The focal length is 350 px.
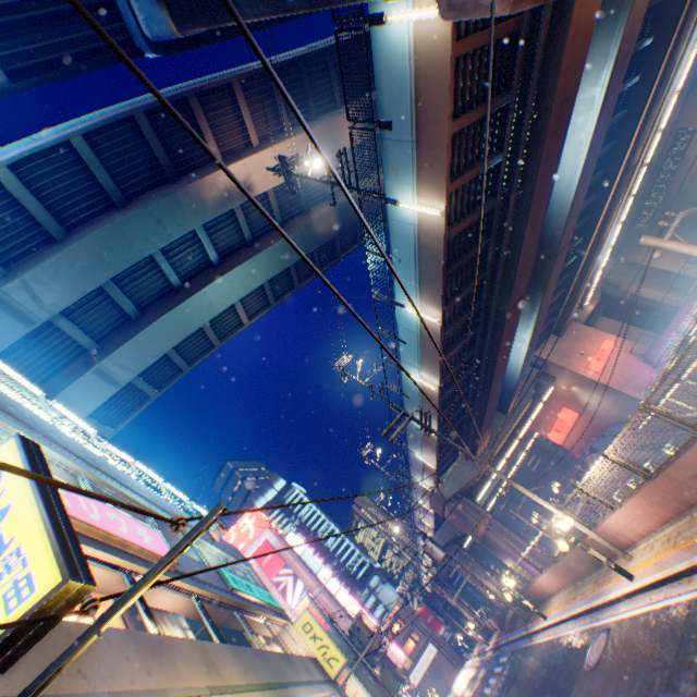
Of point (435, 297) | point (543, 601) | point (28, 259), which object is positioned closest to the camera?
point (435, 297)

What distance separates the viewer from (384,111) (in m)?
10.9

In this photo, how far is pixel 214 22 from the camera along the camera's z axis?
1261cm

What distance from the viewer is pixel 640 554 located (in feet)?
35.7

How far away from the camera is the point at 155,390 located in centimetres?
2356

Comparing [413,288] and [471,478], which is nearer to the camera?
[413,288]

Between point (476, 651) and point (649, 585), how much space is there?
46499mm

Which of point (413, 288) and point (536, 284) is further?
point (536, 284)

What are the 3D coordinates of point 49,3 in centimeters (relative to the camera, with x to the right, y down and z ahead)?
(-1231, -1419, 1435)

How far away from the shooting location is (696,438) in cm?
820

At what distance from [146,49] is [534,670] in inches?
1340

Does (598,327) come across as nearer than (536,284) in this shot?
No

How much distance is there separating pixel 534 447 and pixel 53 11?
77.5 metres

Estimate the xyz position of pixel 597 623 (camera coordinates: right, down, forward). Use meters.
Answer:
(8.49, 9.38, 11.89)

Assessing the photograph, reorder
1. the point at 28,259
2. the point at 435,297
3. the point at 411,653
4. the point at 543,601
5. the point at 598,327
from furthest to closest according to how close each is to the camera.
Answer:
the point at 411,653 → the point at 598,327 → the point at 543,601 → the point at 28,259 → the point at 435,297

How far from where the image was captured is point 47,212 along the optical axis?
15.8 meters

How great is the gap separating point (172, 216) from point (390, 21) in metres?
14.0

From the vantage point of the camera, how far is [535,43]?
10.1m

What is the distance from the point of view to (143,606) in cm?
635

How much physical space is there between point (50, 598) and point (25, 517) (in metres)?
1.07

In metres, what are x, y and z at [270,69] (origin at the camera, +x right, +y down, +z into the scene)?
(-0.48, -1.73, 2.16)

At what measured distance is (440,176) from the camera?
10984mm

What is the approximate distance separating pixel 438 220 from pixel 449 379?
10.9 metres
